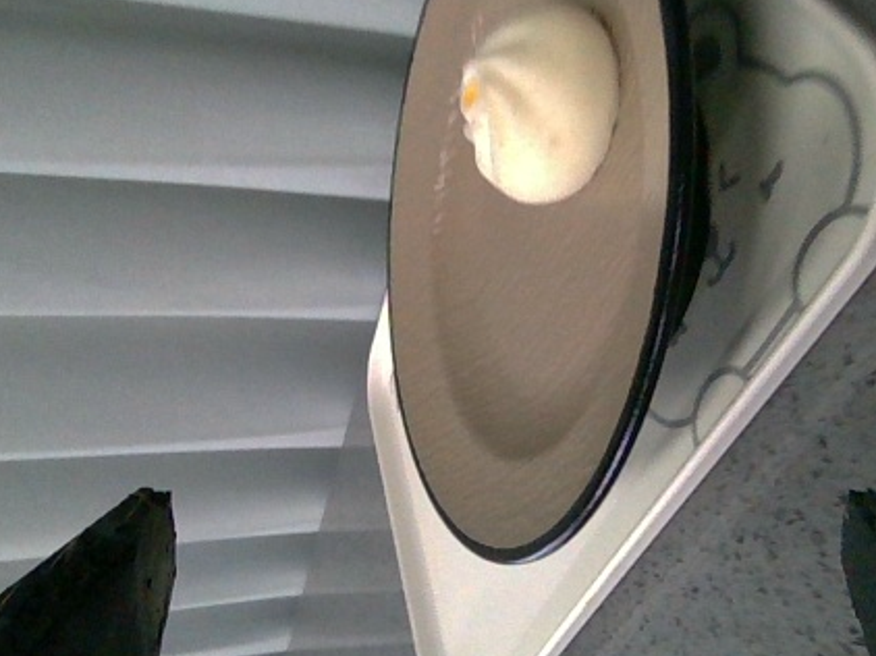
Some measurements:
### How far must I push the gripper forward so the fingertips line up with the off-white bun?
~152 millimetres

### What is the up/down distance the TCP must travel in the tool frame to align with the off-white bun?
up 16 millimetres

### Check whether the off-white bun lies right of the TCP.
yes

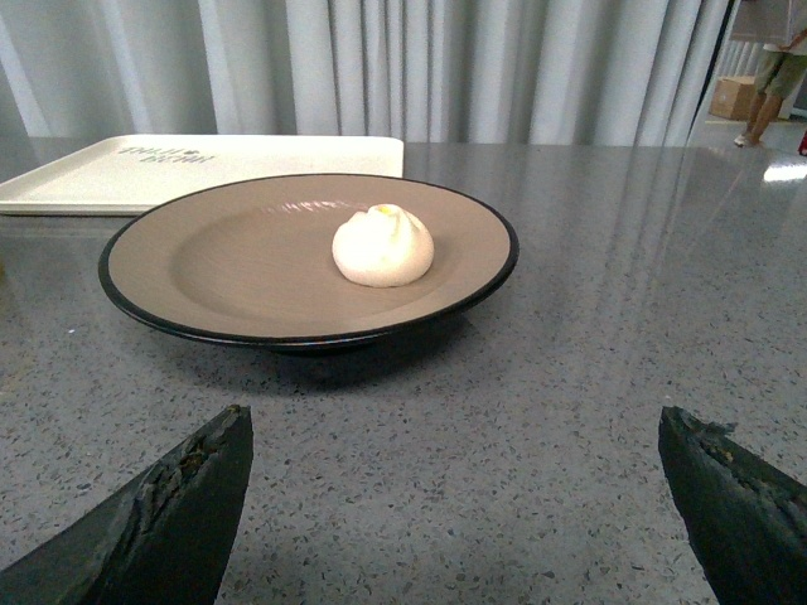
### How far must I push the gripper forward so the fingertips line up with the off-white bun?
~172 millimetres

### Check whether the off-white bun lies right of the TCP.
no

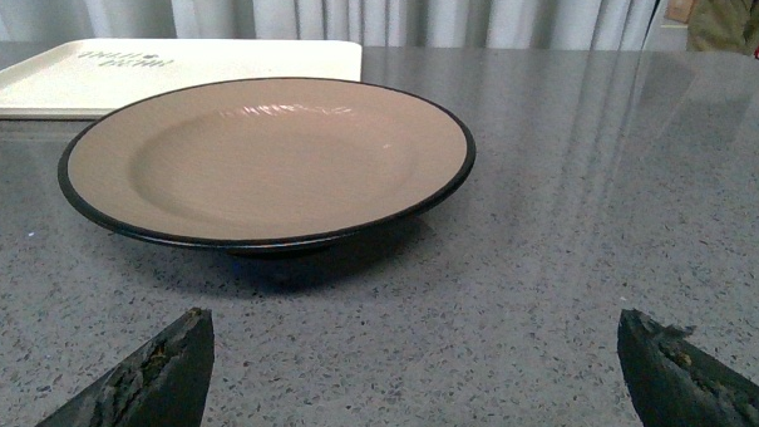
### How far must I push the gripper forward so the fingertips line up with the plate seen at (261,165)?
~212 millimetres

### Check whether the plate seen at (261,165) lies right of the TCP.
no

